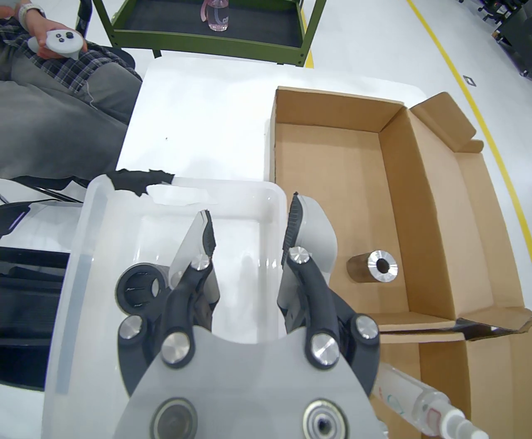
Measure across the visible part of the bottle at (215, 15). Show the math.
Physical span ≈ 7.8 cm
Edge pixels: (206, 15), (228, 15)
Span in the image = 228 - 206 = 22 px
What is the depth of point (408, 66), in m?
1.396
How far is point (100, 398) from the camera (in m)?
0.211
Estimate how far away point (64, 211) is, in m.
0.502
